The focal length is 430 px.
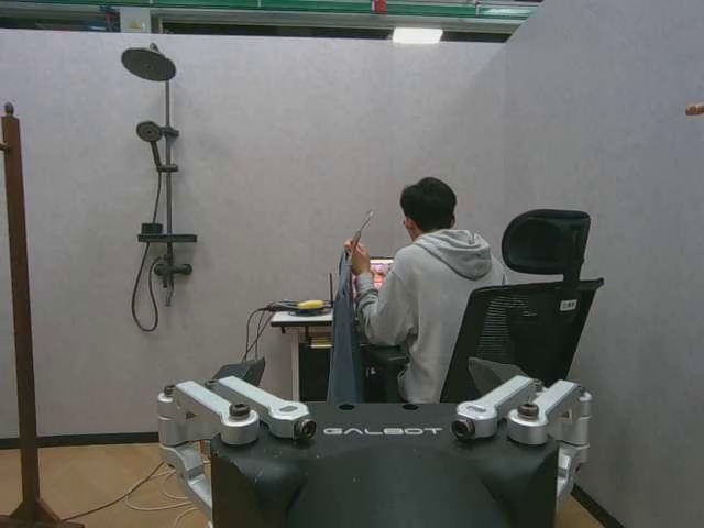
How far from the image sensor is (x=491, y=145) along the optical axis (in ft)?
7.84

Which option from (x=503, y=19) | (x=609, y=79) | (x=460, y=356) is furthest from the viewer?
(x=503, y=19)

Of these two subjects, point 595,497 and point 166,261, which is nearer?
point 595,497

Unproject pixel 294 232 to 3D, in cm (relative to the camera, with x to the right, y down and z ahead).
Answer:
(-29.7, -18.8, 233.7)

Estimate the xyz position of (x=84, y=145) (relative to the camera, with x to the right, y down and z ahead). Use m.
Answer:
(-1.391, -0.639, 2.237)

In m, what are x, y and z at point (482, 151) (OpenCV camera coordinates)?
(0.738, -0.645, 2.388)

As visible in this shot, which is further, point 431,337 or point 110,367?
point 110,367

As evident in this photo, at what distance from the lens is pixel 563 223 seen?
1.02 m

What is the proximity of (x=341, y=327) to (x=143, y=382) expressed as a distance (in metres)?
1.50

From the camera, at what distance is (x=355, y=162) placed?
2.34 meters

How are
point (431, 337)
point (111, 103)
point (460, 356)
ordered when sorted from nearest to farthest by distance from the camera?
point (460, 356) < point (431, 337) < point (111, 103)

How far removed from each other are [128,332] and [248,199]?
95.9 centimetres

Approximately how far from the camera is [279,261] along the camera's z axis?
92.02 inches

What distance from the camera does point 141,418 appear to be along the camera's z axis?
7.591 feet

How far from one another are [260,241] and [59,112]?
1232mm

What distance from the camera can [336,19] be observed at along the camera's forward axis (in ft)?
12.24

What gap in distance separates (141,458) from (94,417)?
1.259 feet

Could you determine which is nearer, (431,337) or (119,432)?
(431,337)

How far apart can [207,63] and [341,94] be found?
727 mm

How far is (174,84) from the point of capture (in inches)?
88.87

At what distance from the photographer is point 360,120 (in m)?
2.34

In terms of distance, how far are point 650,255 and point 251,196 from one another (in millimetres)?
1794

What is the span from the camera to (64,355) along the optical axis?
2270 millimetres
